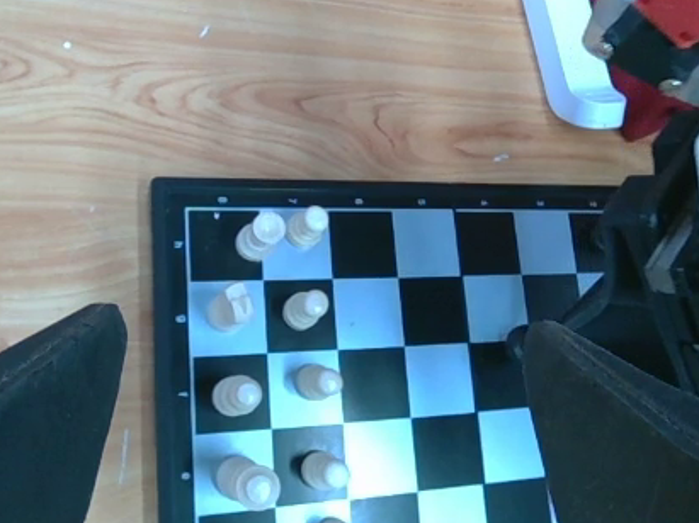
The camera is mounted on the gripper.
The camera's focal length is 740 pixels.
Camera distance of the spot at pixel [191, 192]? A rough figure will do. Roughly 316 millimeters.
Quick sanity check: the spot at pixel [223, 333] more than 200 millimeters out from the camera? yes
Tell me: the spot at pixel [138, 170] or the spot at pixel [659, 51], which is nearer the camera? The spot at pixel [659, 51] is nearer the lens.
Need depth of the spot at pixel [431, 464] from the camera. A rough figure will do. Close to 327 millimeters.
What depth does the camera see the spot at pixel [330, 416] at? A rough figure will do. The depth is 317 millimeters.
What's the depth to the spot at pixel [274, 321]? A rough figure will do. Depth: 317 millimeters.
